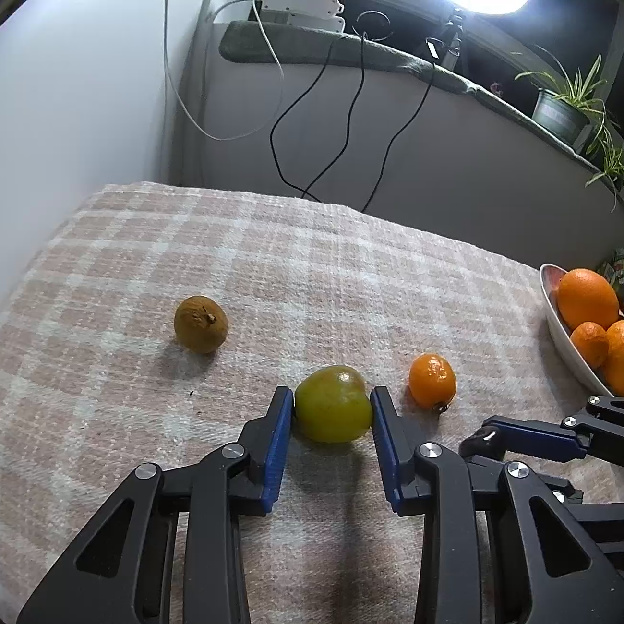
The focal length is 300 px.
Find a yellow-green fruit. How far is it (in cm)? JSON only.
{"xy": [334, 411], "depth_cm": 10.6}
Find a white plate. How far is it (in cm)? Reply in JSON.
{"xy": [573, 351], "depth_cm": 16.5}
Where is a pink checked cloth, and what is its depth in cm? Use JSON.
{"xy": [288, 269], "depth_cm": 18.7}
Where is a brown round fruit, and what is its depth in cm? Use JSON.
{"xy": [200, 325], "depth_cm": 12.1}
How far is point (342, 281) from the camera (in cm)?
19.1
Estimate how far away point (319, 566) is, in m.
0.083
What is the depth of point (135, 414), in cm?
10.2
